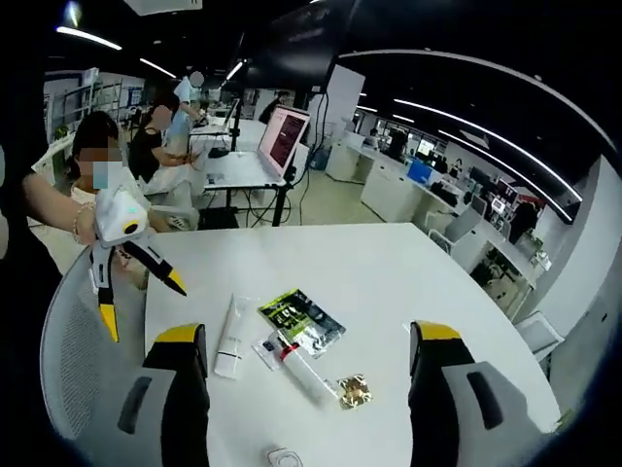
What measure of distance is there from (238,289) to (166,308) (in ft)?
0.569

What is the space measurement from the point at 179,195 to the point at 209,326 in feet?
4.692

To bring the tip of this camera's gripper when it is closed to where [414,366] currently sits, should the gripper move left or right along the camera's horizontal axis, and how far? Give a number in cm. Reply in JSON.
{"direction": "right", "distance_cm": 4.1}

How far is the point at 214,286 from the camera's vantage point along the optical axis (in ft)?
1.390

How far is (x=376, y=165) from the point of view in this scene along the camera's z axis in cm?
280.1

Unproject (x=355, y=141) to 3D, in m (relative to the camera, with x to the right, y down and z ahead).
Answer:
(0.855, -1.673, 3.380)

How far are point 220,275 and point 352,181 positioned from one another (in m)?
3.760

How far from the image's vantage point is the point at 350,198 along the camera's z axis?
10.303 ft

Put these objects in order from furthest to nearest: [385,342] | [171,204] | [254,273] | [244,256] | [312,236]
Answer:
[171,204], [312,236], [244,256], [254,273], [385,342]

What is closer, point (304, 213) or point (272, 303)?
point (272, 303)

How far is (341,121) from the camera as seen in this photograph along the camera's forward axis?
140.82 inches

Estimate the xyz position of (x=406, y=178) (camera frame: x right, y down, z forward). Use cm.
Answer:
(127.3, -71.8, 236.5)

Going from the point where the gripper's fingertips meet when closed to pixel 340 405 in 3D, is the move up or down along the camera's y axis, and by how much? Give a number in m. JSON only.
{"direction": "down", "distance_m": 0.248}

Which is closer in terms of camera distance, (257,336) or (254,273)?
(257,336)

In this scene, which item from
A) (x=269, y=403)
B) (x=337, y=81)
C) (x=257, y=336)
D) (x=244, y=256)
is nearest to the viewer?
(x=269, y=403)

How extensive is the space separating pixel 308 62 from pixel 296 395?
0.726 metres

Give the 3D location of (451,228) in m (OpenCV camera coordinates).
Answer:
(1.421, -0.061, 1.678)

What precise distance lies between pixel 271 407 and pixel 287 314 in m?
0.203

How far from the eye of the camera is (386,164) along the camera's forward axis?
2.695 meters

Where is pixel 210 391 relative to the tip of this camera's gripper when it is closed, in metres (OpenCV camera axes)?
(-0.171, 0.203, 0.108)

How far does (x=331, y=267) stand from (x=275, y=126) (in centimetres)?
58.2

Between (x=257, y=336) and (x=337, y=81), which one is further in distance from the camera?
(x=337, y=81)

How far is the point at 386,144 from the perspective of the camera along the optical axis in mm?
4232

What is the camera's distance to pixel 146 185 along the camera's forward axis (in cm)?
117.1

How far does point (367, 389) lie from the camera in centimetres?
29.9

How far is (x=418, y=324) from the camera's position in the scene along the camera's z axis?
0.317 feet

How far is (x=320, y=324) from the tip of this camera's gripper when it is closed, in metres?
0.315
